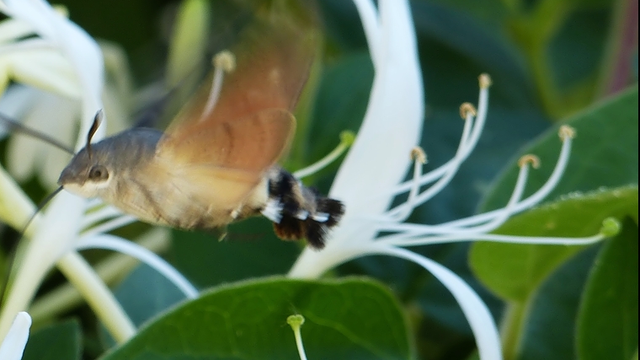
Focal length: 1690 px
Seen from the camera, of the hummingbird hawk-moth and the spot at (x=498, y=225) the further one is the spot at (x=498, y=225).
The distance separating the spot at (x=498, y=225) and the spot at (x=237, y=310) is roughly 4 centimetres.
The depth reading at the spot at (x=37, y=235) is 21 centimetres.
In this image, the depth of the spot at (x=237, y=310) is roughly 20 centimetres.
